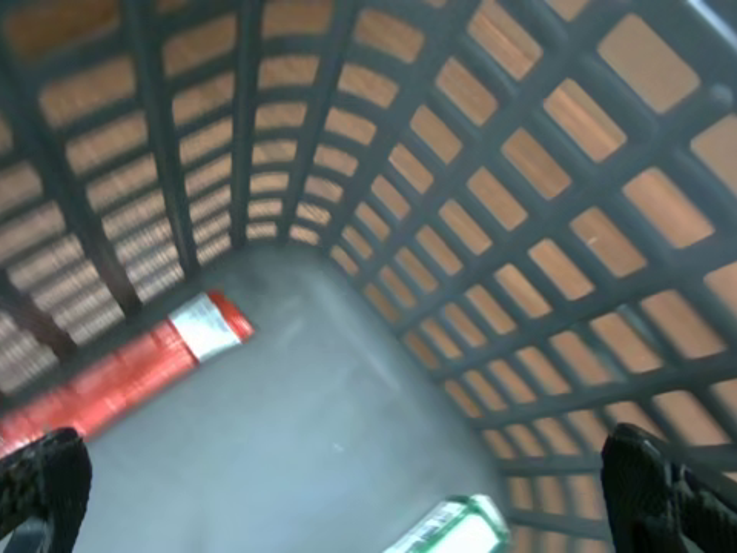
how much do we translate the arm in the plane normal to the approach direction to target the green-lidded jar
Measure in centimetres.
5.7 right, 14.8 down

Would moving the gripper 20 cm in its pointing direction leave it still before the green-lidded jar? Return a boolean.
False

